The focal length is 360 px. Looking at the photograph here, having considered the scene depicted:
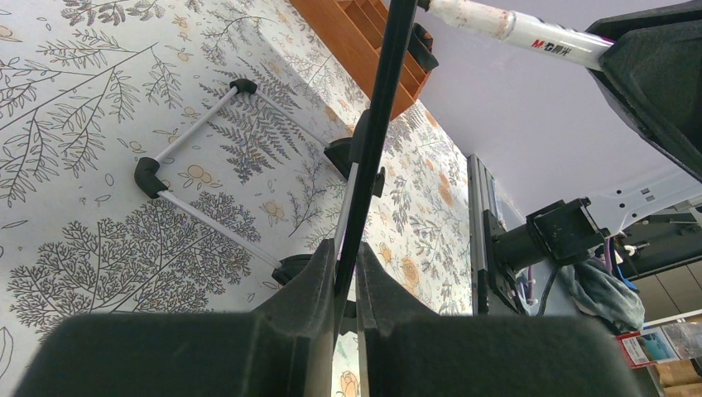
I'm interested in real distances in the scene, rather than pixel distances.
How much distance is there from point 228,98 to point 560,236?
1.550 feet

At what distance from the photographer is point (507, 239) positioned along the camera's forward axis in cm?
56.3

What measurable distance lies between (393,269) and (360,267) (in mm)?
256

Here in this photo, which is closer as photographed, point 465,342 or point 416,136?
point 465,342

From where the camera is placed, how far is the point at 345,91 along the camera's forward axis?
0.49 metres

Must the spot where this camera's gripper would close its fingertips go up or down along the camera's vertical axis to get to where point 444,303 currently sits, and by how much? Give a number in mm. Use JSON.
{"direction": "down", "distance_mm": 94}

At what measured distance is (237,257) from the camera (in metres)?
0.23

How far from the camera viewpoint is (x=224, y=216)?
0.24m

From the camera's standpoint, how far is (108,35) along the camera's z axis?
0.24 meters

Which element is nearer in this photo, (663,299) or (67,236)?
(67,236)

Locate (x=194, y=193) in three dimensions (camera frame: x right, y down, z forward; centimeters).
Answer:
(-10.3, -0.5, 23.1)

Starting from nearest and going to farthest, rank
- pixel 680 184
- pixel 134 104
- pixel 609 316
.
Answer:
pixel 134 104 < pixel 680 184 < pixel 609 316

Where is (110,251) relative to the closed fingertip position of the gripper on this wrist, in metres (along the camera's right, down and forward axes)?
(-0.121, 0.006, 0.029)

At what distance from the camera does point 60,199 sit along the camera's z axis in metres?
0.17

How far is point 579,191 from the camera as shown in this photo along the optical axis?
0.83m

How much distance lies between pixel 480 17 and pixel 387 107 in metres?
0.05

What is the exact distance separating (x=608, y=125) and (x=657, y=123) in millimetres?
725

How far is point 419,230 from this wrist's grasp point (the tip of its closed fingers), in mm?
305

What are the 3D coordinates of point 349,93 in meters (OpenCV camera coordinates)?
(-0.004, -0.150, 0.494)

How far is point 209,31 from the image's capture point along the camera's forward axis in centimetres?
32.8

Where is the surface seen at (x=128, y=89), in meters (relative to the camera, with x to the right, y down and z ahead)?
(-0.148, -0.074, 0.233)

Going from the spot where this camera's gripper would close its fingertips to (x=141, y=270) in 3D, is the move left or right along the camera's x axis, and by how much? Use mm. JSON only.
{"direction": "left", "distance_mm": 109}

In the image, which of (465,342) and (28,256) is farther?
(28,256)

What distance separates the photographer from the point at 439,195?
555 millimetres

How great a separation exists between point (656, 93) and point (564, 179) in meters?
0.77

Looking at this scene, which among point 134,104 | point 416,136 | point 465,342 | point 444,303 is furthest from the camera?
point 416,136

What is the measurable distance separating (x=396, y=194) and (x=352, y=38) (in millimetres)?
233
